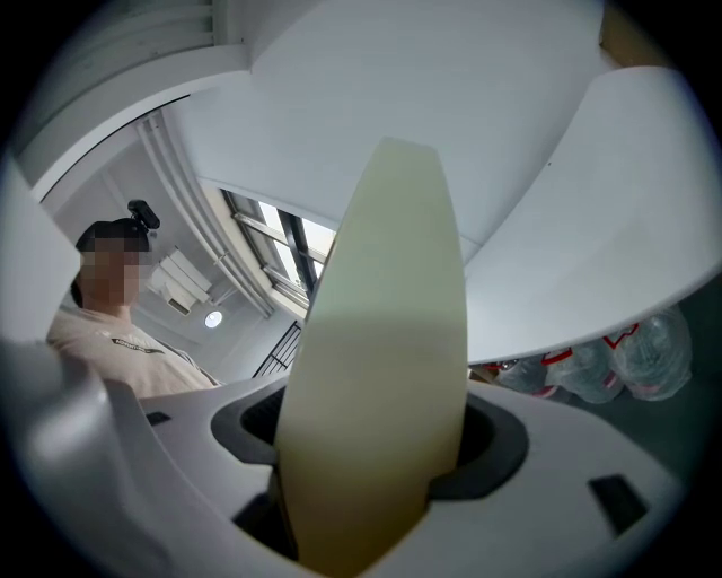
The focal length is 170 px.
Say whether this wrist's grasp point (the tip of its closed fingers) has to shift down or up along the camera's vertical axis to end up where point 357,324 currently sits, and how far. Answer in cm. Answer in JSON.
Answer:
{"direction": "up", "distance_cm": 3.8}

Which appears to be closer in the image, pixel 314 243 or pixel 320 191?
pixel 320 191

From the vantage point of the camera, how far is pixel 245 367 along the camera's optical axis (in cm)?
489.8

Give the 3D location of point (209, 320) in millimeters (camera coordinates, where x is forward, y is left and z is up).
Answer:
(3951, 4436, -905)

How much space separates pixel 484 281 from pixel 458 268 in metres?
0.648

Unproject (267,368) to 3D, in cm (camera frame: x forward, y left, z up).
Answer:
(503.6, 314.3, -270.4)

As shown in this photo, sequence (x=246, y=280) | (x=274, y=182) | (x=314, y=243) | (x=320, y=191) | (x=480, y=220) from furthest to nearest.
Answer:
1. (x=246, y=280)
2. (x=314, y=243)
3. (x=274, y=182)
4. (x=320, y=191)
5. (x=480, y=220)

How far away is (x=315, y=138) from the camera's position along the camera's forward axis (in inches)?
30.18

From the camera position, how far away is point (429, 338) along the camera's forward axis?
0.232ft

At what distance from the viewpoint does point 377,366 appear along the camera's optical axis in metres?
0.065

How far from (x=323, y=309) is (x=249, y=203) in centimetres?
349.0

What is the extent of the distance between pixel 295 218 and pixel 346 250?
2.201 m

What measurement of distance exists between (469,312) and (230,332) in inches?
275.77

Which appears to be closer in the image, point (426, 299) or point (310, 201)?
point (426, 299)

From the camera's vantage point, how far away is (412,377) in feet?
0.209

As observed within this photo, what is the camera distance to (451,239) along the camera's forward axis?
0.095m

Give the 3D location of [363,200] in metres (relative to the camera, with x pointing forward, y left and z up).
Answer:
(0.102, -0.002, 0.058)

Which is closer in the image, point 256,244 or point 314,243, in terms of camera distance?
point 314,243

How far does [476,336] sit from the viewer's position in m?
0.444

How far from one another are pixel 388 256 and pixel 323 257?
2.360 meters

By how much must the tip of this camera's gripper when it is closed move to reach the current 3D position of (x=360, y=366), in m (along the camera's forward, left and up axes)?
(-0.042, -0.007, 0.022)

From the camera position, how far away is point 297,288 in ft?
13.391

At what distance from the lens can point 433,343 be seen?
7.0 centimetres

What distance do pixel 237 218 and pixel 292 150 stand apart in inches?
114.28

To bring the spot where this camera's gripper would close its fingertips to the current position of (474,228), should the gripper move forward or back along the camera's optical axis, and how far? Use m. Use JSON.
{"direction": "forward", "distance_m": 0.629}

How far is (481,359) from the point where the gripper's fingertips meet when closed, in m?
0.424

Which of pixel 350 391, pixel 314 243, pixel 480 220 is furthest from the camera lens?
pixel 314 243
